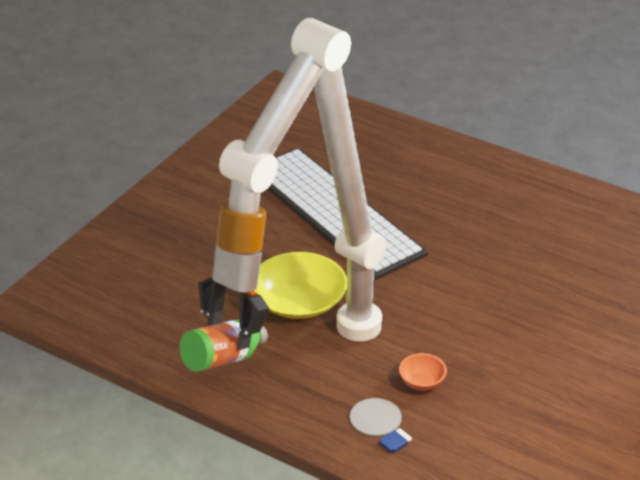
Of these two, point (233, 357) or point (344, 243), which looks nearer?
point (233, 357)

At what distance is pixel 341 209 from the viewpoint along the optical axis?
263.0cm

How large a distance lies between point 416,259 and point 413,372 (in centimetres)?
31.9

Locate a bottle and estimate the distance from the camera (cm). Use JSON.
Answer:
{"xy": [216, 345], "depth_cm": 244.5}

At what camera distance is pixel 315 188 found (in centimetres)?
315.2

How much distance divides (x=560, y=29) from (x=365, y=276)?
269.2cm

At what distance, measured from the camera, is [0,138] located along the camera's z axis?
4707mm

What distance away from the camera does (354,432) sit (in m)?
2.63

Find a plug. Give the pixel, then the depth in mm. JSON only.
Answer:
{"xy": [395, 440], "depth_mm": 2603}

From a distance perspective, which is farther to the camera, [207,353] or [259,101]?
[259,101]

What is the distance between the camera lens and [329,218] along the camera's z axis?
3074 mm

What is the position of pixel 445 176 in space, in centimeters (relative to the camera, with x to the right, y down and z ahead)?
(26.1, -13.2, 321.3)

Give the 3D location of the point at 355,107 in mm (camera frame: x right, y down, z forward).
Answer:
(79, -293, 3417)

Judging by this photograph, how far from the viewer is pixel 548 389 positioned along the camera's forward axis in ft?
8.91

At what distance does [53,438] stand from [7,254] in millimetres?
739

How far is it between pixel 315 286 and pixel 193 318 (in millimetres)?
242

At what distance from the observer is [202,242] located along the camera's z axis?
304.1 centimetres

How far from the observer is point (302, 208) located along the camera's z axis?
310.1 centimetres
